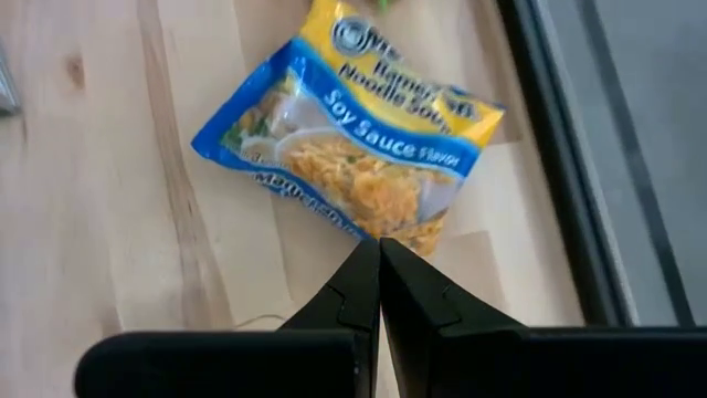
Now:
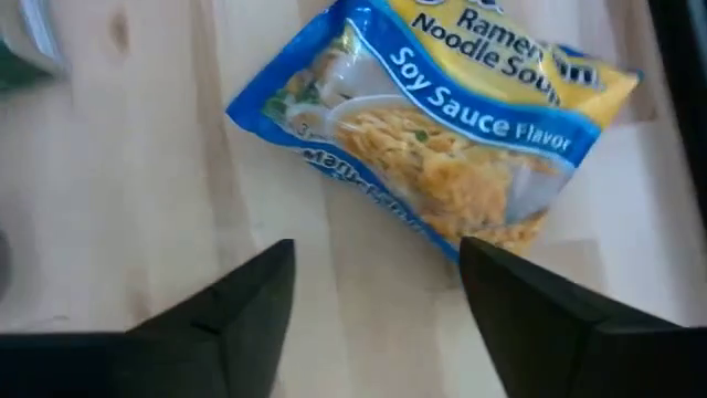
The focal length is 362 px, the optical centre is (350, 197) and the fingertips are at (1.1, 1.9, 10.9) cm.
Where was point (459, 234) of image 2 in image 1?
[383, 233]
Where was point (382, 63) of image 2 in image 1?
[318, 103]
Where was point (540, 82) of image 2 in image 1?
[435, 116]
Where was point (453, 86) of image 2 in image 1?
[373, 120]
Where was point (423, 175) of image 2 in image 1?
[354, 189]
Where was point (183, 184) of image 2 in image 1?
[146, 206]
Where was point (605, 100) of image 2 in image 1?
[482, 128]
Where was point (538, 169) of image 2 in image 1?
[438, 180]
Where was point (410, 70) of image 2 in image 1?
[339, 108]
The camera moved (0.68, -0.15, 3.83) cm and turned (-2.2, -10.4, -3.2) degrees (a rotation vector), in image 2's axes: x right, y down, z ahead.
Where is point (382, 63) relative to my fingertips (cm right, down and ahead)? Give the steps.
In image 1: (318, 103)
Lens distortion: small
With the camera's turn undone = (318, 103) rotated by (2.2, 10.4, 3.2) degrees = (390, 88)
Parallax in y = 88 - 63 = 25 px
Pixels from centre = 88 - 197 = -109 px
Depth = (focal length × move down - pixels from centre × move ahead) / parallax = (362 × (-0.15) - (-109) × 3.83) / 25 = (-54.3 - (-417.47)) / 25 = 363.17 / 25 = 14.5 cm
Right of the camera = (x - centre x) × depth / focal length = (382 - 350) × 14.5 / 362 = 1.3 cm
Down from the camera = (y - centre y) × depth / focal length = (63 - 197) × 14.5 / 362 = -5.4 cm
From the fingertips = (right, down, depth) - fingertips = (1.3, -5.4, 14.5) - (1.1, 1.9, 10.9) = (0.2, -7.3, 3.6) cm
Is that point where the fingertips would close? no
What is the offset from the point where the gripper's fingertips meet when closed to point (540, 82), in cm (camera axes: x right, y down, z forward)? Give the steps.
In image 1: (435, 116)
Lens distortion: small, but the parallax is too slight for a reliable depth
Depth ≈ 14.1 cm
Right of the camera = (x - centre x) × depth / focal length = (540 - 350) × 14.1 / 362 = 7.4 cm
Down from the camera = (y - centre y) × depth / focal length = (82 - 197) × 14.1 / 362 = -4.5 cm
From the fingertips = (right, down, depth) - fingertips = (7.4, -4.5, 14.1) - (1.1, 1.9, 10.9) = (6.3, -6.4, 3.2) cm
Is that point where the fingertips would close? no
